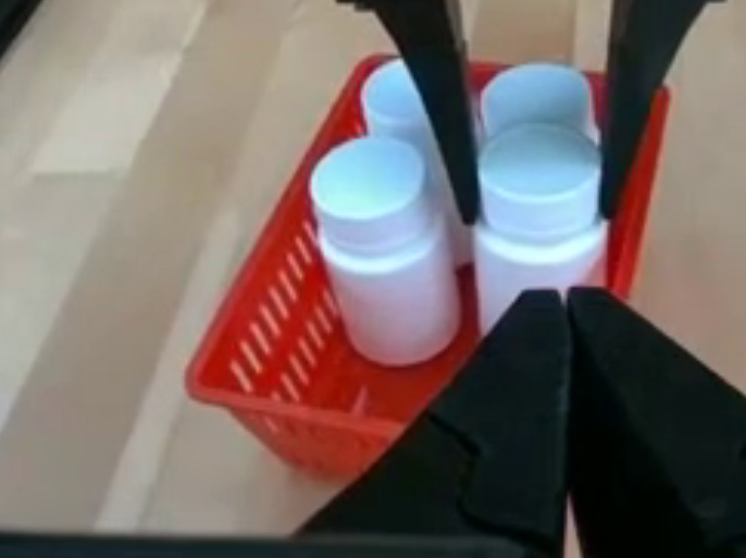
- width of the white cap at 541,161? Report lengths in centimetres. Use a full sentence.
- The white cap at 541,161 has a width of 3.2 centimetres.
